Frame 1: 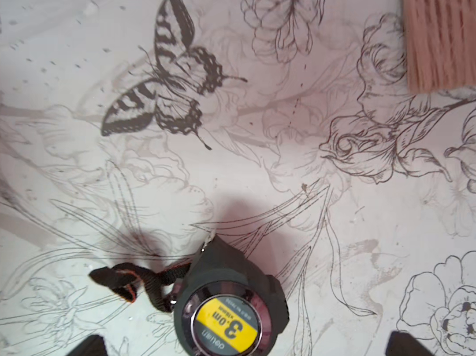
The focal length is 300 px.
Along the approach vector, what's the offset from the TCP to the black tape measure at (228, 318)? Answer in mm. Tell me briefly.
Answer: 52 mm ahead.
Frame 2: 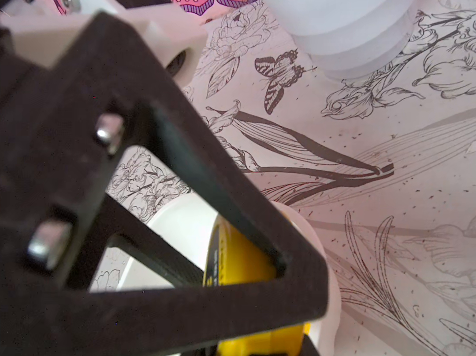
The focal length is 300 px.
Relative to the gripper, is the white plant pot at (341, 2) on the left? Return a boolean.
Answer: false
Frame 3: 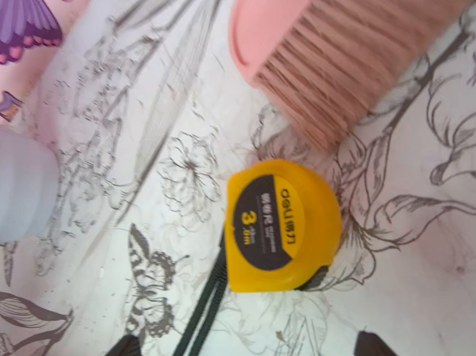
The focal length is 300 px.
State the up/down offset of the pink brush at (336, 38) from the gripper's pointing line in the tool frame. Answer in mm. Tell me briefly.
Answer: That's 82 mm up, gripper frame.
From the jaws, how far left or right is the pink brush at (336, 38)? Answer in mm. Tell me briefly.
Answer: It's 41 mm right.
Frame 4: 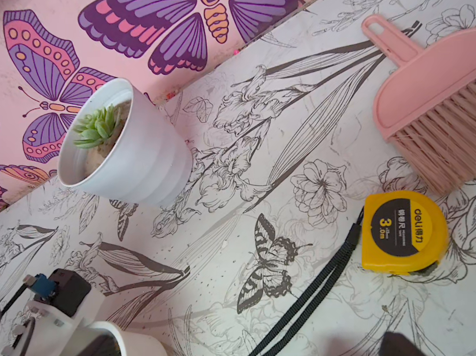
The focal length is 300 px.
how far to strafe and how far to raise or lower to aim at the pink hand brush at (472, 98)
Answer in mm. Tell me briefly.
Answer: Correction is 172 mm right and 40 mm up.
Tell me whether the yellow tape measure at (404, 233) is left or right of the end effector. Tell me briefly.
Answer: Should be right.
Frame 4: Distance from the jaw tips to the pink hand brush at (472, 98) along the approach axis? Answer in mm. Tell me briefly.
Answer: About 172 mm.
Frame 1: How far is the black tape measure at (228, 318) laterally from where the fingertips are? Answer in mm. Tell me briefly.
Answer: I'd say 12 mm left.
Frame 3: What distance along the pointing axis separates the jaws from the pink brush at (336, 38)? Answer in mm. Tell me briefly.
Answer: 96 mm forward.
